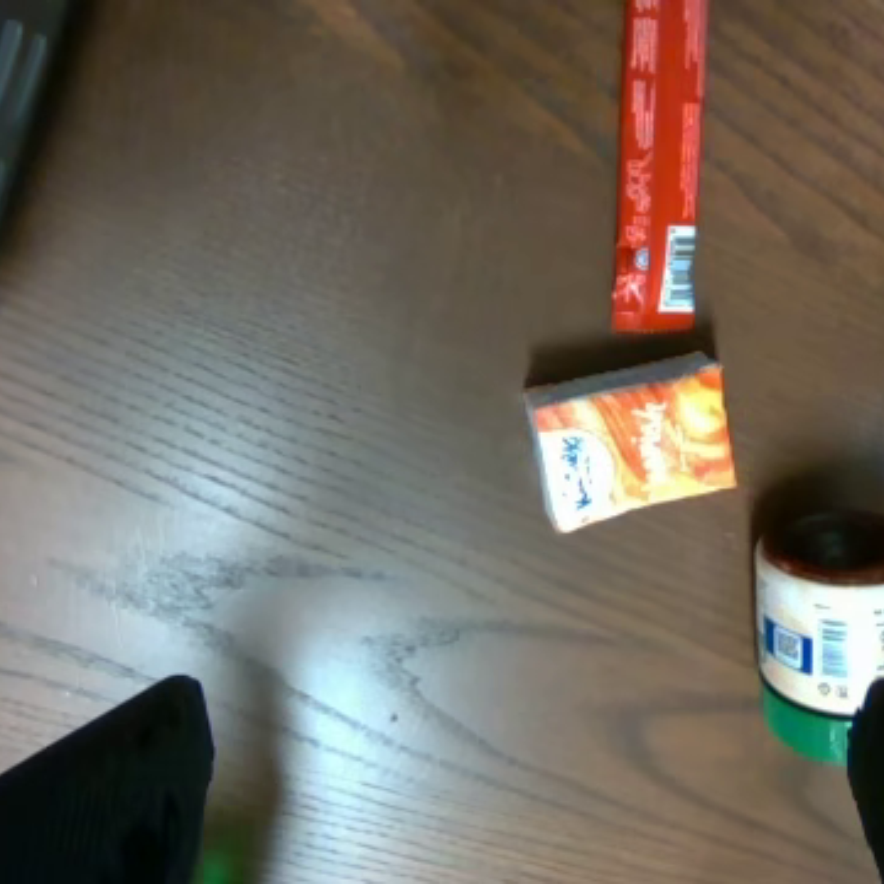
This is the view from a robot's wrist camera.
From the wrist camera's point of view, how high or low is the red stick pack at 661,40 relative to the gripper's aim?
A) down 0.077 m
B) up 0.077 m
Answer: B) up 0.077 m
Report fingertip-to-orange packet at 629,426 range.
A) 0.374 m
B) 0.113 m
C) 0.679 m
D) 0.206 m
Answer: D) 0.206 m
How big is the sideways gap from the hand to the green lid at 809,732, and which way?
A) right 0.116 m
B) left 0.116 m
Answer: A) right 0.116 m
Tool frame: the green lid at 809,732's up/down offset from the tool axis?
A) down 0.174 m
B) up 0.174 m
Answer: A) down 0.174 m
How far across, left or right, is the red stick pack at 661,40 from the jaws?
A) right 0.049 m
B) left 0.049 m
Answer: A) right 0.049 m
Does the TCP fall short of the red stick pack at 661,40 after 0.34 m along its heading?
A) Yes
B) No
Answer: B) No
